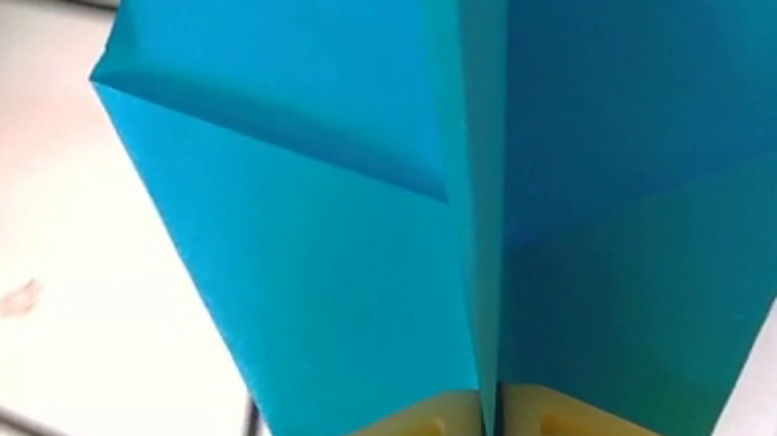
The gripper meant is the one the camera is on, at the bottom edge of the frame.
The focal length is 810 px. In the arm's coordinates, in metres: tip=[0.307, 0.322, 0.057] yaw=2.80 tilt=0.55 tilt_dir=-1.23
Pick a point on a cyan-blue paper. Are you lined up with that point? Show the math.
Cyan-blue paper: at (400, 119)
Going straight down, the gripper lands at: (594, 321)
Offset right in the picture ≈ -0.009 m
Offset up in the picture ≈ 0.036 m
Picture right, in the arm's axes = (cos(yaw), sin(yaw)) = (cos(2.80), sin(2.80)) = (-0.942, 0.335)
Picture up, in the arm's axes = (-sin(yaw), cos(yaw)) = (-0.335, -0.942)
Move = offset right × picture right + offset up × picture up = -0.009 × (-0.942, 0.335) + 0.036 × (-0.335, -0.942) = (-0.004, -0.037) m
Target = tip + move = (0.307, 0.322) + (-0.004, -0.037) = (0.303, 0.285) m
Length of the move = √((-0.004)² + (-0.037)²) = 0.037 m
Lined up (within 0.02 m)? 0.037 ≥ 0.02, so no
